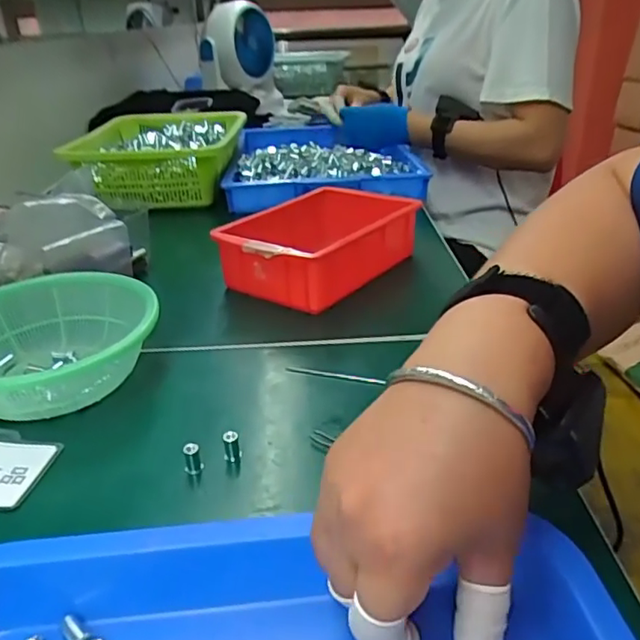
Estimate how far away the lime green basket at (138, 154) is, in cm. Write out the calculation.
Edge pixels: (53, 151), (237, 145)
Physical size ≈ 29.2 cm
Size in pixels = √((237 - 53)² + (151 - 145)²) = 184 px
Focal length ≈ 590 px
Depth = focal length · physical size / size in pixels = 590 · 29.2 / 184 = 93.6 cm
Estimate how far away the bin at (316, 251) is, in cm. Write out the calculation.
Edge pixels: (223, 279), (421, 203)
Physical size ≈ 22.4 cm
Size in pixels = √((421 - 223)² + (279 - 203)²) = 212 px
Depth = focal length · physical size / size in pixels = 590 · 22.4 / 212 = 62.3 cm
